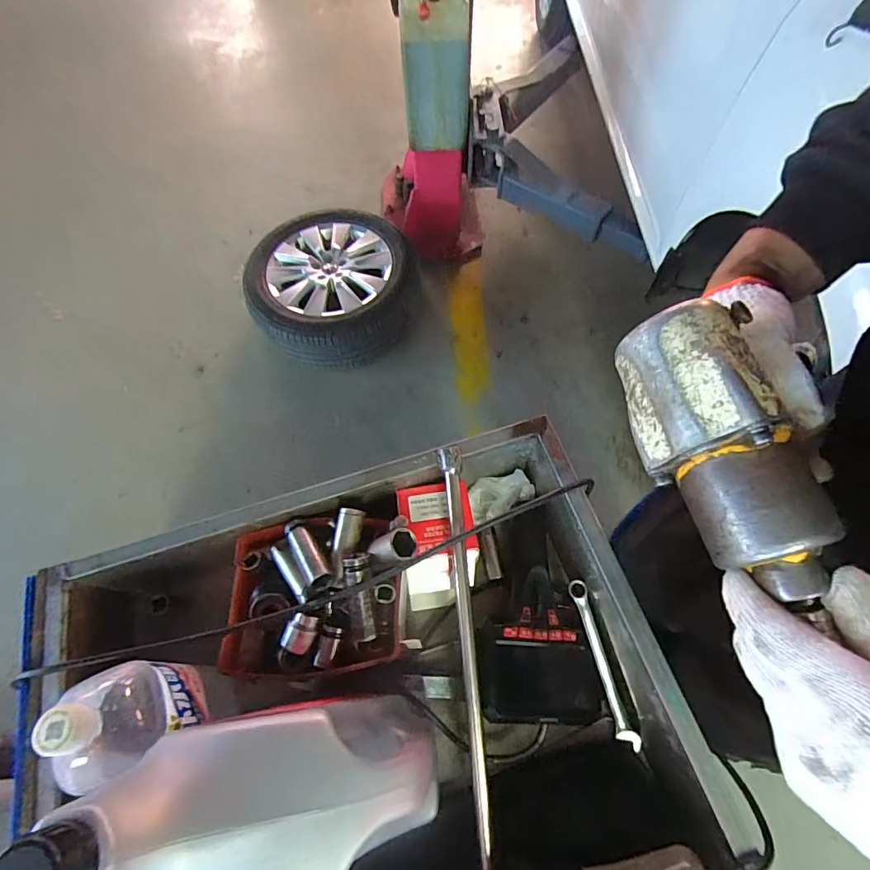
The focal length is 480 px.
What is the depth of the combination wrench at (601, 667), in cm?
50.3
